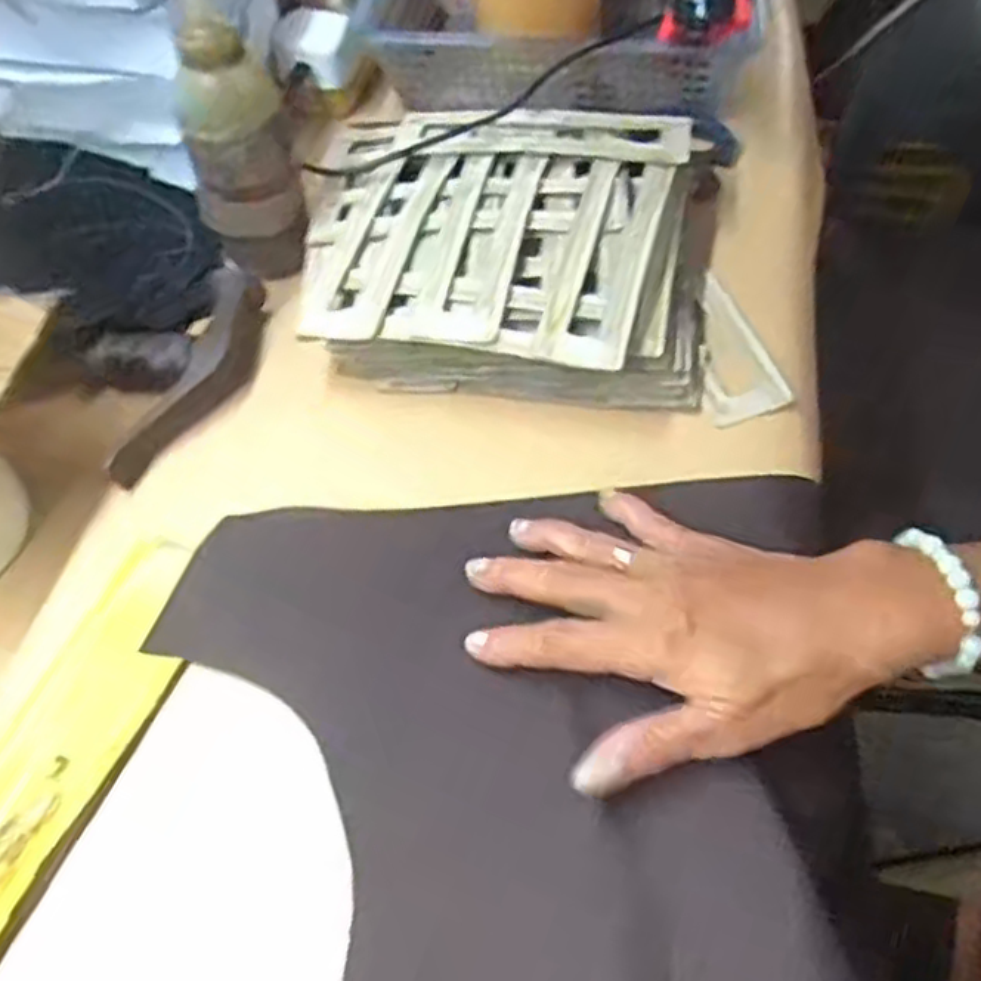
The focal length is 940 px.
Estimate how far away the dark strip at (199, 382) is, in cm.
44.7
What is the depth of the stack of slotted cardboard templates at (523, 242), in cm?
47.9
